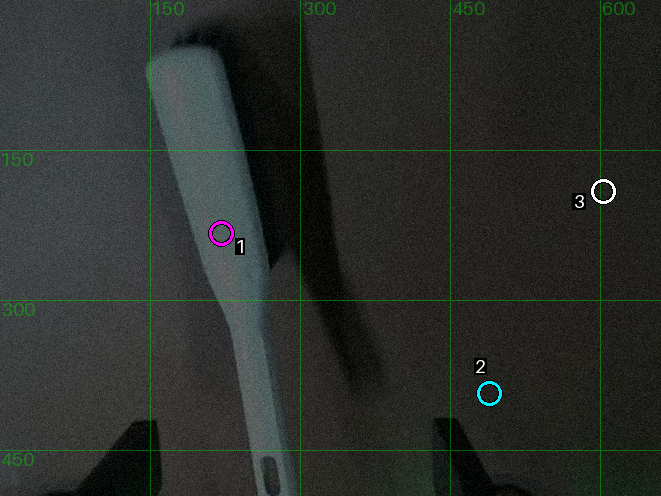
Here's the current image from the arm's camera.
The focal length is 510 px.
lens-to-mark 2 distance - 15.3 inches
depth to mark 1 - 10.6 inches
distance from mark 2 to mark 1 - 9.7 inches
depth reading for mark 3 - 12.5 inches
